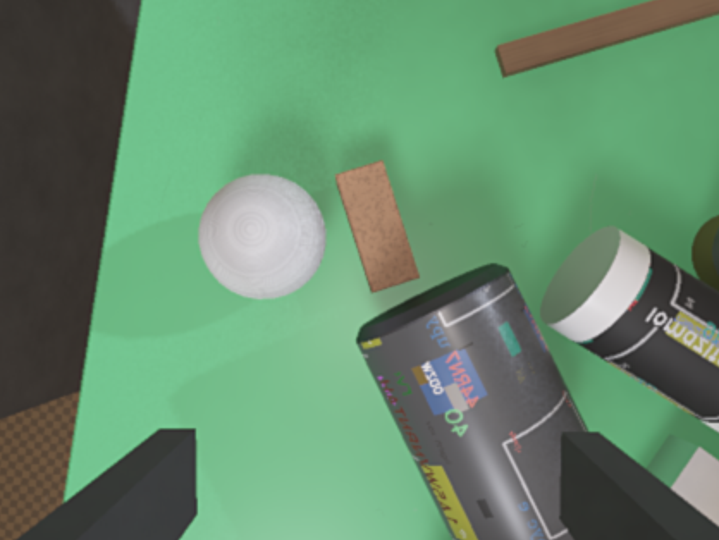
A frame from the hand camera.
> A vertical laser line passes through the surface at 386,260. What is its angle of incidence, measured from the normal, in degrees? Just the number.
0
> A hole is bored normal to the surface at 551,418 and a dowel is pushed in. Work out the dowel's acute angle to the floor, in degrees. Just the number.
61
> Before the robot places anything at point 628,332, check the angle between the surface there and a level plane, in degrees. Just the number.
35
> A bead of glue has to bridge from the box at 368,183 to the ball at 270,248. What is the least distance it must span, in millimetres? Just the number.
12
